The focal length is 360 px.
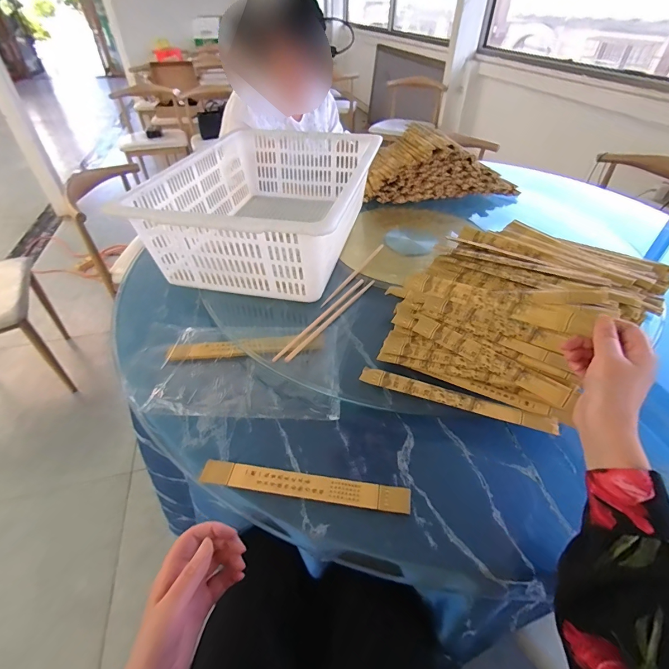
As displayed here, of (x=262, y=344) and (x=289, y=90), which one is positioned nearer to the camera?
(x=262, y=344)

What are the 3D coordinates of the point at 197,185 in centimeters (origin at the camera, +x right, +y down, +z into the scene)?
(-28.7, -31.3, 75.7)

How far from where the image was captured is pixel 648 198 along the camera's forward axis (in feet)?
4.331

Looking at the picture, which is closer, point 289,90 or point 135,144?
point 289,90

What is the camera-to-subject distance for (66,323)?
1762mm

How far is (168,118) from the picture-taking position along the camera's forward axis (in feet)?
7.291

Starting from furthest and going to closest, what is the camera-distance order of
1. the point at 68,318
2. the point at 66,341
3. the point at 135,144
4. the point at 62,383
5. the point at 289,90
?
1. the point at 135,144
2. the point at 68,318
3. the point at 66,341
4. the point at 62,383
5. the point at 289,90

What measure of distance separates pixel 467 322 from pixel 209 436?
39.9 centimetres

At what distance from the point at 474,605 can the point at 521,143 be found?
6.751 ft

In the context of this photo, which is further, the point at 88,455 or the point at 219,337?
the point at 88,455

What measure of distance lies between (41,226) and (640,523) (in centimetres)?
283.1

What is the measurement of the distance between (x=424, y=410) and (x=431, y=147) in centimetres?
67.5

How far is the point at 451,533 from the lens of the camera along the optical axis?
406mm

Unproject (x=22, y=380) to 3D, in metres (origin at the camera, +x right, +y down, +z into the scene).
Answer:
(-1.218, 0.180, 1.409)

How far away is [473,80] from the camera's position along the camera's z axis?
193.9cm

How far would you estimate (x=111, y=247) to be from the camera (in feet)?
7.023

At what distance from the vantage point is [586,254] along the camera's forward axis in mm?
621

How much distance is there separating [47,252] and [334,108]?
5.961ft

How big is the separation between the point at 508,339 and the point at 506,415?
10.2 centimetres

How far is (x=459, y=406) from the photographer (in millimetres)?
481

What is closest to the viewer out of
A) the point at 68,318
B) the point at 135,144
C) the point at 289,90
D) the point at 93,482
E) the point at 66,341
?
the point at 289,90

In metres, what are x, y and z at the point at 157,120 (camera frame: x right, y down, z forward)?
(-1.093, -1.316, 2.224)

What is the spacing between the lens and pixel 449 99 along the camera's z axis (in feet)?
6.781
